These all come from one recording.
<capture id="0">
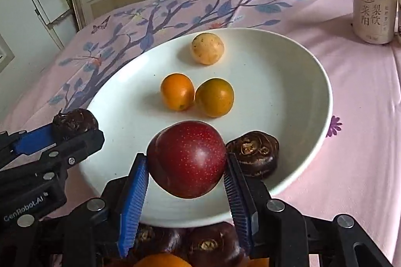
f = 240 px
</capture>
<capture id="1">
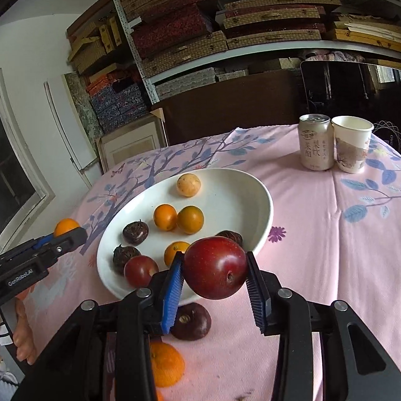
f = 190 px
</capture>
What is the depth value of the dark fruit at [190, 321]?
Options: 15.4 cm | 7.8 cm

15.4 cm

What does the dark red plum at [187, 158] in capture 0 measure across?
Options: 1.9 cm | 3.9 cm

3.9 cm

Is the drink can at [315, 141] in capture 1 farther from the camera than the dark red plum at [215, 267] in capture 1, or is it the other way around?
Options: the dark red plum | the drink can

the drink can

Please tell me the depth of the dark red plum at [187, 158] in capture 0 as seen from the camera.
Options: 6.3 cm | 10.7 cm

10.7 cm

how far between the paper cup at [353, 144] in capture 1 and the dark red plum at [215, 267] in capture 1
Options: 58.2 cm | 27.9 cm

27.9 cm

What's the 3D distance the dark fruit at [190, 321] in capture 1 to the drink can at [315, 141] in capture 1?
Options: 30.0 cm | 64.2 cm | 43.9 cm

30.0 cm

